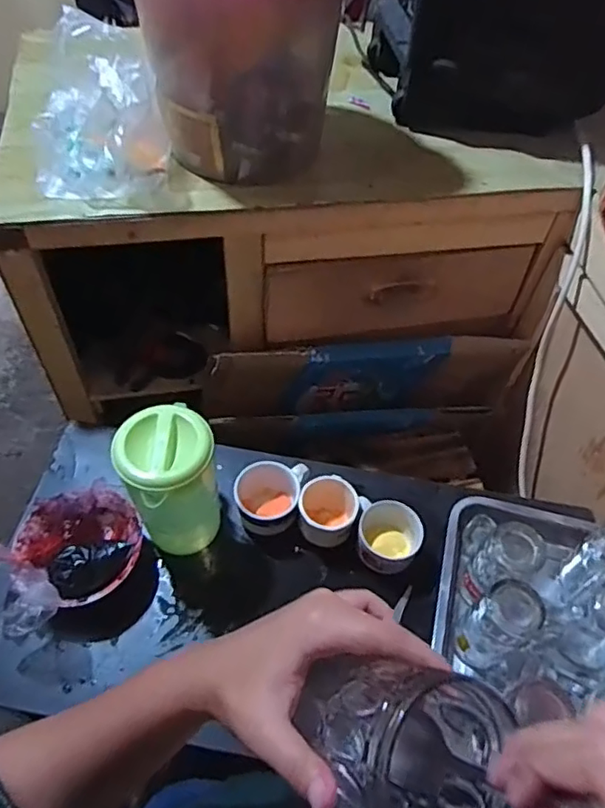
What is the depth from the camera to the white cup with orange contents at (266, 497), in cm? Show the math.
Edge pixels: (269, 460), (269, 535)
Real size across the view: about 10.5 cm
Size in the image = 535 - 460 = 75 px
Focal length: about 590 px
Distance from the camera = focal length * real size / size in the image = 590 * 10.5 / 75 = 82.6 cm
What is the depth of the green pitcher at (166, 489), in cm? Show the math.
Edge pixels: (166, 404), (166, 554)
Real size across the view: about 18.5 cm
Size in the image = 554 - 404 = 150 px
Distance from the camera = focal length * real size / size in the image = 590 * 18.5 / 150 = 72.8 cm
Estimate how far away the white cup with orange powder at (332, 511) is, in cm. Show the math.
Edge pixels: (327, 475), (327, 548)
Real size across the view: about 10.0 cm
Size in the image = 548 - 475 = 73 px
Distance from the camera = focal length * real size / size in the image = 590 * 10.0 / 73 = 80.8 cm
